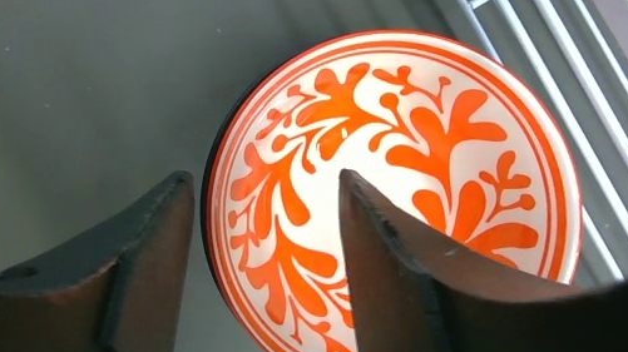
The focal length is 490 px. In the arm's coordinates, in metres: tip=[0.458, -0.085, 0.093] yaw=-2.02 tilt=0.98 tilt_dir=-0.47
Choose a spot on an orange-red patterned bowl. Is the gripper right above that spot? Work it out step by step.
Orange-red patterned bowl: pixel (409, 109)
Where the gripper would land: (263, 181)
Gap right in the picture ≈ 0.052 m
Gap up in the picture ≈ 0.025 m
Picture right, in the arm's axes = (cos(yaw), sin(yaw)) = (cos(-2.02), sin(-2.02)) = (-0.434, -0.901)
Picture up, in the arm's axes = (-sin(yaw), cos(yaw)) = (0.901, -0.434)
Move = gap right * picture right + gap up * picture up = 0.052 * (-0.434, -0.901) + 0.025 * (0.901, -0.434) = (0.000, -0.058) m
New position = tip + move = (0.458, -0.085) + (0.000, -0.058) = (0.458, -0.143) m
Distance to move = sqrt(0.000^2 + (-0.058)^2) = 0.058 m
Lined up (within 0.02 m)? 0.058 >= 0.02, so no
